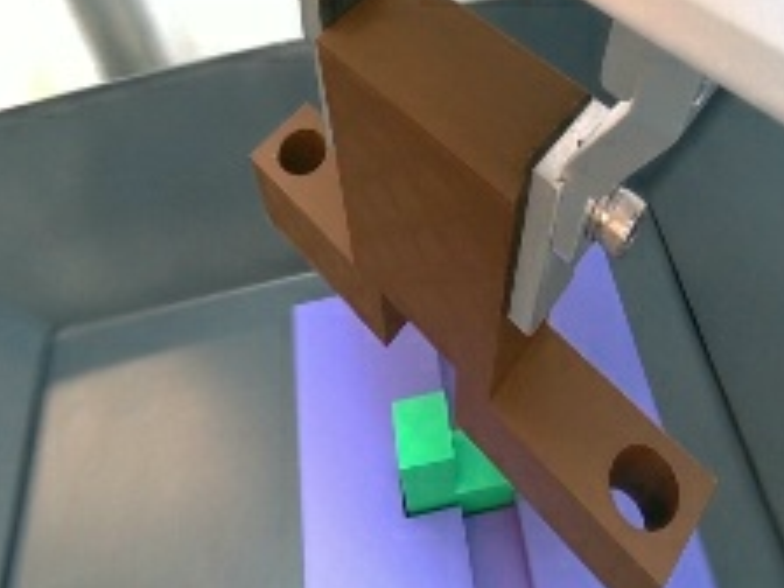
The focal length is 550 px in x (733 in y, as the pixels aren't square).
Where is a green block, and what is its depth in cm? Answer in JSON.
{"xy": [428, 470], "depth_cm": 29.6}
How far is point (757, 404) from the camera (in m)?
0.38
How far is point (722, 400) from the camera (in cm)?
40.2
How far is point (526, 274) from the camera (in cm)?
12.5
